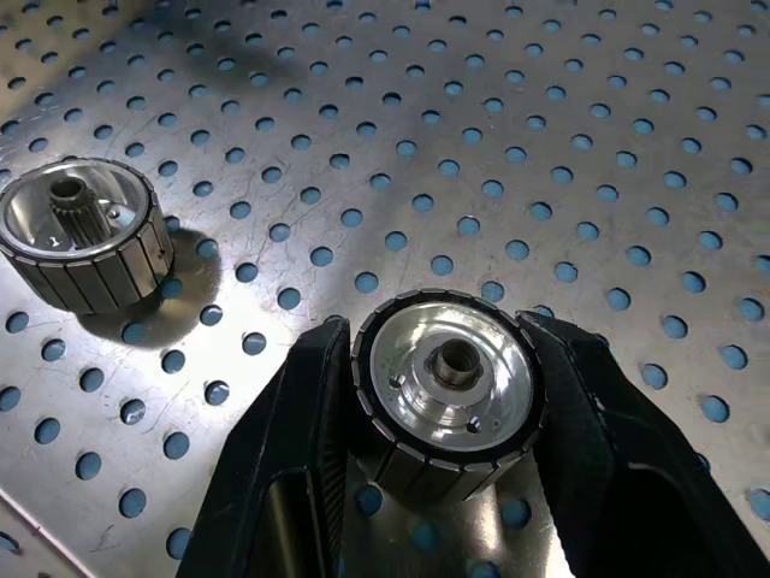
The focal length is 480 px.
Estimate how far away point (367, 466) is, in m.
0.097
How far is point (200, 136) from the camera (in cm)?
15.7
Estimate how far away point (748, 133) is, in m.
0.151
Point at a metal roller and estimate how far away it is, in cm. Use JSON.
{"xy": [450, 403], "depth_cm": 8.3}
